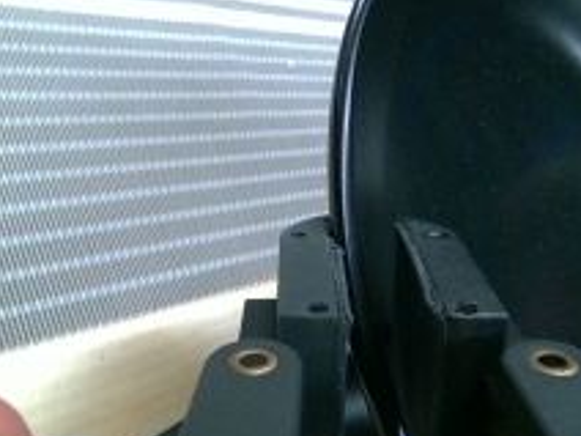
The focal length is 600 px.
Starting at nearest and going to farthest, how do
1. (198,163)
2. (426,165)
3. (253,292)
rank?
(426,165), (253,292), (198,163)

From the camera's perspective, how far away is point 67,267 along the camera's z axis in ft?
0.710

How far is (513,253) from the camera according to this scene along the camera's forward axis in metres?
0.179

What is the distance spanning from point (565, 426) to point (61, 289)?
0.188 metres

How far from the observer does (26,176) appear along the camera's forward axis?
0.742ft

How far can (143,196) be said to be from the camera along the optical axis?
9.88 inches

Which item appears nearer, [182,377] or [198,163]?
[182,377]

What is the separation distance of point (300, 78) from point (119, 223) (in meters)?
0.165

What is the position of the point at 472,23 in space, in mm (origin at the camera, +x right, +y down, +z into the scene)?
(58, -62, 190)

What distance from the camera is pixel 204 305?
0.785 feet

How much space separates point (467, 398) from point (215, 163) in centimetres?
22.2

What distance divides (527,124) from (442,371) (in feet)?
0.483

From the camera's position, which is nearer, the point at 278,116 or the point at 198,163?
the point at 198,163

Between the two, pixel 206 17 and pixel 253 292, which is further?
pixel 206 17

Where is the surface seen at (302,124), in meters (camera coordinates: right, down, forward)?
(0.007, -0.052, 0.338)

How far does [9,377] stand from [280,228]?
136 millimetres

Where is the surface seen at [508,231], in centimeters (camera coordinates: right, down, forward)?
(6.7, 0.4, 18.1)

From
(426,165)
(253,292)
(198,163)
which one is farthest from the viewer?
(198,163)

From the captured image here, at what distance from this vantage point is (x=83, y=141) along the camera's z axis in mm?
249

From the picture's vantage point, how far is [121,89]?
0.276 metres

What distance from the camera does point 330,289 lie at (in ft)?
0.274

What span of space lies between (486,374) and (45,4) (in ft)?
0.892

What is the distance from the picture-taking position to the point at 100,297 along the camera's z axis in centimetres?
21.7
